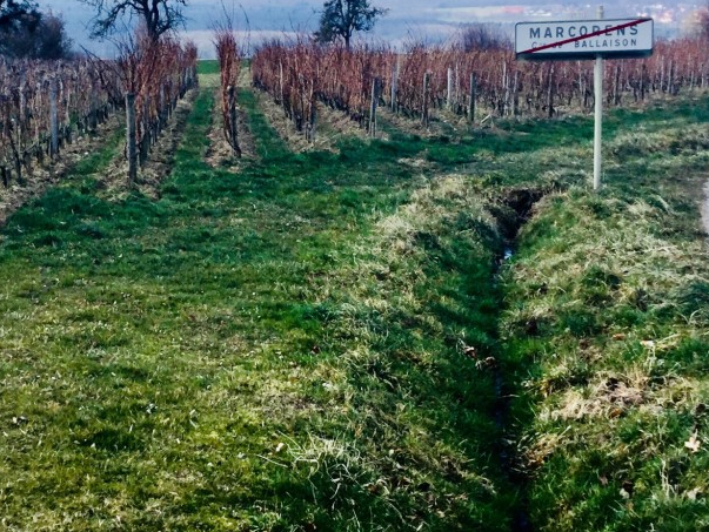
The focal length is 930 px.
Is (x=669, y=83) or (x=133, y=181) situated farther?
(x=669, y=83)

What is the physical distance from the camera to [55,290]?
9.50m

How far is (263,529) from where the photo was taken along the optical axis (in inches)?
216

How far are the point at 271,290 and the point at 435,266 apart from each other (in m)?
2.29

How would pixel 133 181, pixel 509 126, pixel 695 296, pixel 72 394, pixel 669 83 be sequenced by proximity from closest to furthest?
pixel 72 394 < pixel 695 296 < pixel 133 181 < pixel 509 126 < pixel 669 83

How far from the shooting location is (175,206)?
46.9 ft

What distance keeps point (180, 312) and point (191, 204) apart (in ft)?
18.7

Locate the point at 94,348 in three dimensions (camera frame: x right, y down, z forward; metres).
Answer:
(-2.22, 0.70, 7.85)

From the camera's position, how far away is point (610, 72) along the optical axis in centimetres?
3547

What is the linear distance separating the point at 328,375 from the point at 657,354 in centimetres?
269

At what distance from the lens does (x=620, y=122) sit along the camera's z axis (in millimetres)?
28101

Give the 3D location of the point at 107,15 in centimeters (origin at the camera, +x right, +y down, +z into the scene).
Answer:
(-1558, -1580, 5782)

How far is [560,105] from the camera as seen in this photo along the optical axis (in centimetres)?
3258

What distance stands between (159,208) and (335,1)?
45.0 metres

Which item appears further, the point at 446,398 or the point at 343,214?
the point at 343,214

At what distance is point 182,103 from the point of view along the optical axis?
106 feet

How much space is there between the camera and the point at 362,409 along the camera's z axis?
7112 millimetres

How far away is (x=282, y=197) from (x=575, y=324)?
7.30m

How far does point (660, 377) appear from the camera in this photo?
7370mm

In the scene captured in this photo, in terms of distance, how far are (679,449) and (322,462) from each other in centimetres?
238

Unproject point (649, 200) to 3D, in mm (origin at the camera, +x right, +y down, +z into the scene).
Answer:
(4284, -961, 13761)

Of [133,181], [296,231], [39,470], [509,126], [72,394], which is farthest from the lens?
[509,126]

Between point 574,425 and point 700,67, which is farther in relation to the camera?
point 700,67
